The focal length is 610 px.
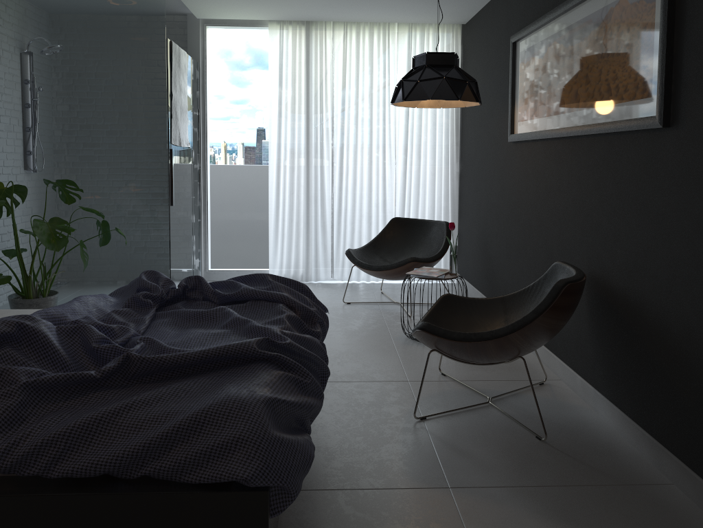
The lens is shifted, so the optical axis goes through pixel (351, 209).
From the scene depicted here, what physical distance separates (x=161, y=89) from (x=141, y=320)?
2573 mm

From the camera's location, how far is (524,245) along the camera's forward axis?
4010 millimetres

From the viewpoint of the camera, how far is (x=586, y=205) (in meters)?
3.06

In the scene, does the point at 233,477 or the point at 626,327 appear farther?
the point at 626,327

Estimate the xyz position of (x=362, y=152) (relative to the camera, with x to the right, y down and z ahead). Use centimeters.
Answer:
(10, -55, 583)

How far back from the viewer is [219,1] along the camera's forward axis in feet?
16.3

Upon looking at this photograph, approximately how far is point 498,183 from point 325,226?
1.92 m

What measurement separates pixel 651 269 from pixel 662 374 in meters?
0.41

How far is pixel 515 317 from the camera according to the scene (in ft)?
10.5

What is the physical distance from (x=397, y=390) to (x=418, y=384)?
0.15 meters

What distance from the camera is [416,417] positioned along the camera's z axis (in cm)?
280

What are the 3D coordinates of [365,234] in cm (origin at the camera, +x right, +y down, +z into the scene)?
(14, 24, 593)

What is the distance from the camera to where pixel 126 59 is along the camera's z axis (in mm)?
4570

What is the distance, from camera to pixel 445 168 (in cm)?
588

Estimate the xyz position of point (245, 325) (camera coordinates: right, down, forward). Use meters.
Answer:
(-0.41, 0.44, 2.32)

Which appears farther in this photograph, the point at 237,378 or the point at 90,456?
the point at 237,378

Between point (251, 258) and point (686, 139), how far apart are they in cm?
444

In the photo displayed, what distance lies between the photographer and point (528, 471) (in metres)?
2.36

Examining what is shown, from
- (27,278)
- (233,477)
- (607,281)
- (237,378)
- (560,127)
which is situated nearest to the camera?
(233,477)

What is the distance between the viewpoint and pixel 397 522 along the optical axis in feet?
6.63

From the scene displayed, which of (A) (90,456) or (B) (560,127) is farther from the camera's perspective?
(B) (560,127)

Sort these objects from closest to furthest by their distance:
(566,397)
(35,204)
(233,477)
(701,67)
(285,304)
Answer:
(233,477) → (701,67) → (285,304) → (566,397) → (35,204)

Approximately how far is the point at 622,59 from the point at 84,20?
3.77m
